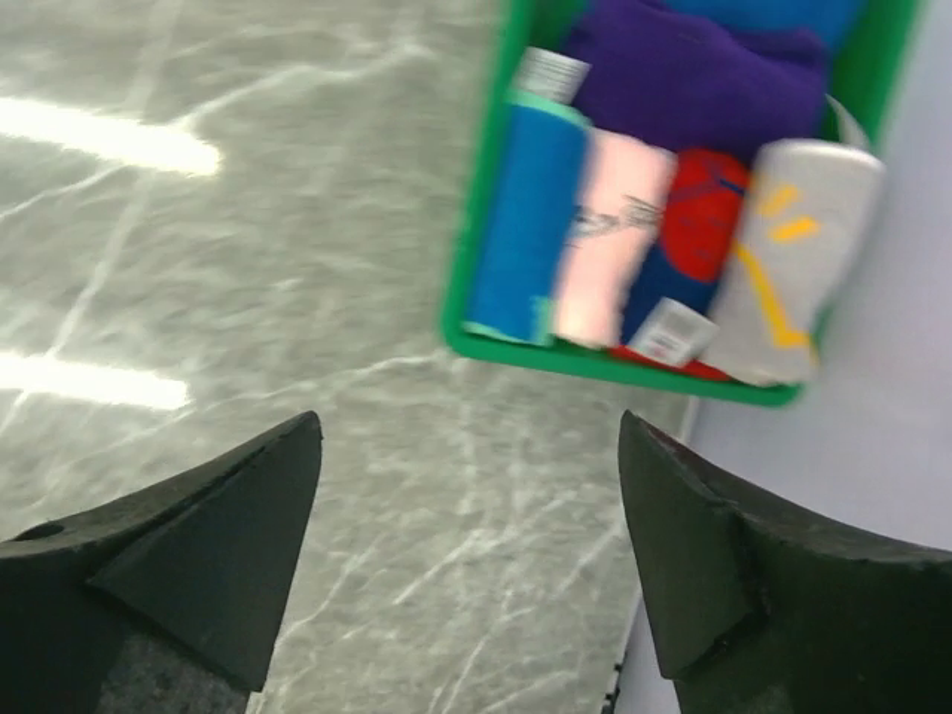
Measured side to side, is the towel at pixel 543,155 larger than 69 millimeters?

No.

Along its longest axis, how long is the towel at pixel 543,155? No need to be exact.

130 millimeters.

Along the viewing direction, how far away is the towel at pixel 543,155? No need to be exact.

312 millimeters.

